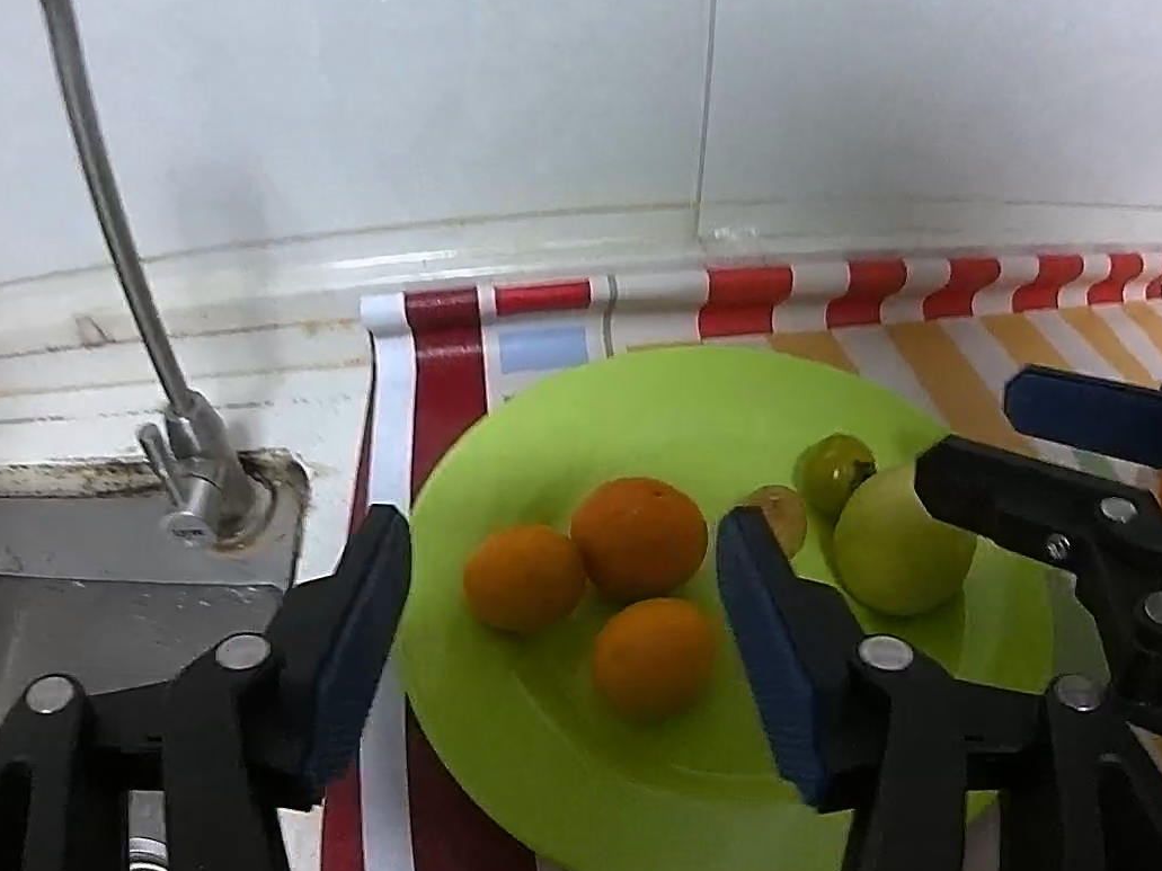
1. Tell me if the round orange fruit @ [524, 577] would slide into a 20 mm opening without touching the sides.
No
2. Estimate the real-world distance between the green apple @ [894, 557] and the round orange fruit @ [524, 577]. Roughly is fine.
110 mm
